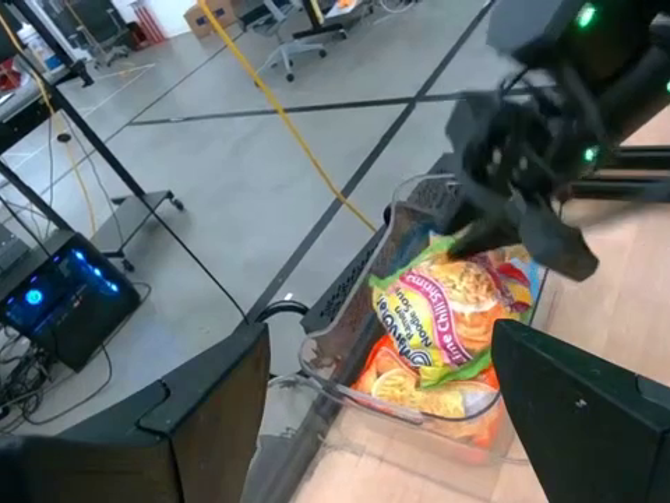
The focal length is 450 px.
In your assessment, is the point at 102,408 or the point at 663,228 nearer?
the point at 663,228

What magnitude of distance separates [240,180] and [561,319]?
2652 mm

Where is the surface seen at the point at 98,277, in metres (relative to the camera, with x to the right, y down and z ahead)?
(-1.158, 0.127, 2.200)

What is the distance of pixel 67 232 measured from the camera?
2.132m

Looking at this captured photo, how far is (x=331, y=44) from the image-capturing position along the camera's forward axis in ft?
13.501

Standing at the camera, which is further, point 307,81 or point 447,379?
point 307,81

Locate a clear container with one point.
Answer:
[346, 394]

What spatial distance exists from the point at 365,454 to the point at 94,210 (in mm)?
3284

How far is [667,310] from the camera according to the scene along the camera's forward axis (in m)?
0.387

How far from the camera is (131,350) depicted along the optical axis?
2091 millimetres

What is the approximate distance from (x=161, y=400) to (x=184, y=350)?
201.5 centimetres

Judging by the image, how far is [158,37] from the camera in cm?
655.4

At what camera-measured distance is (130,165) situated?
3.917 m

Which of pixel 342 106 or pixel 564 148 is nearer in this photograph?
pixel 564 148

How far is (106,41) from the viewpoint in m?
6.238

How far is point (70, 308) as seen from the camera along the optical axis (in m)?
2.116

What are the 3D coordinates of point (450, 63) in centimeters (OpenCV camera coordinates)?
(74.0, -120.8, 290.7)

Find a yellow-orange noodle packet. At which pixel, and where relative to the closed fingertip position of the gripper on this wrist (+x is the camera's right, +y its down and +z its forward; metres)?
(451,329), offset (0.081, 0.041, 0.245)

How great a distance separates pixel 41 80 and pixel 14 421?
5.254ft
